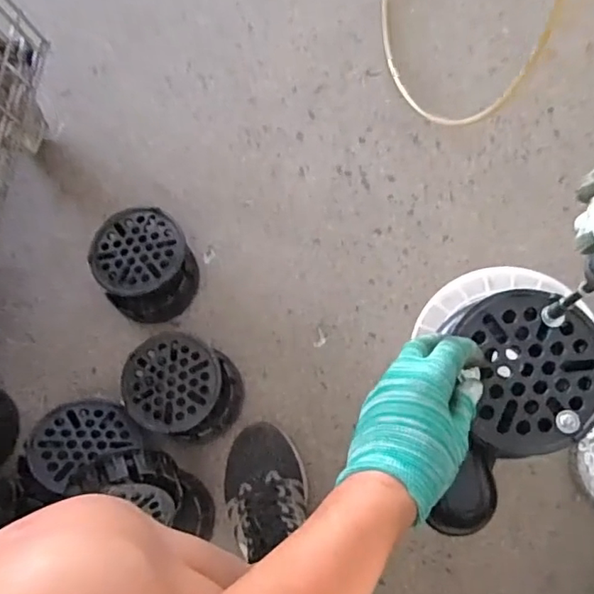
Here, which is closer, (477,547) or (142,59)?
(477,547)

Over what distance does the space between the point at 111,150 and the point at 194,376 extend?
0.397 metres

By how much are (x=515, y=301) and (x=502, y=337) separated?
1.27 inches

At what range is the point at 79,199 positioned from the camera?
0.873 meters

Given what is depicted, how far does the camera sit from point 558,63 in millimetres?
835

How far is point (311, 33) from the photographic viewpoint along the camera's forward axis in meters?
0.904

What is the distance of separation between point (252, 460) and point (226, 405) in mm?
82

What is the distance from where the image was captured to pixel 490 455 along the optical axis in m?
0.479

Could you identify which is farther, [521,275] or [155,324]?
[155,324]

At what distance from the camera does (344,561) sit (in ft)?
0.938

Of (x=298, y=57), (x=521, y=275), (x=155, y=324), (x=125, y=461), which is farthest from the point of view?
(x=298, y=57)

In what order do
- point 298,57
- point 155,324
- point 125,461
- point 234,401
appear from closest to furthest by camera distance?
point 125,461 → point 234,401 → point 155,324 → point 298,57

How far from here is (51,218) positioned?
34.00 inches

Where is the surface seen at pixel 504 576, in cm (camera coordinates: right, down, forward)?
(27.1, 36.6, 65.7)

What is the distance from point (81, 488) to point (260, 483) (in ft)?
0.675

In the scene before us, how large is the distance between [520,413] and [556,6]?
0.726m

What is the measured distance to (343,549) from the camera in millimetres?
290

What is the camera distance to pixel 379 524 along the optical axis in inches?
12.35

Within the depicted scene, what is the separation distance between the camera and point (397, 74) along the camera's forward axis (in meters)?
0.844

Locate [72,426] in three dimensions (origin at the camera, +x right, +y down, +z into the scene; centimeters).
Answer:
(-29.0, 17.2, 71.5)

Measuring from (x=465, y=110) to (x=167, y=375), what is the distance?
57.9 cm

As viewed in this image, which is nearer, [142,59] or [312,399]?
[312,399]

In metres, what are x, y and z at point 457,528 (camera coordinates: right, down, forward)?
(0.145, 0.210, 0.461)
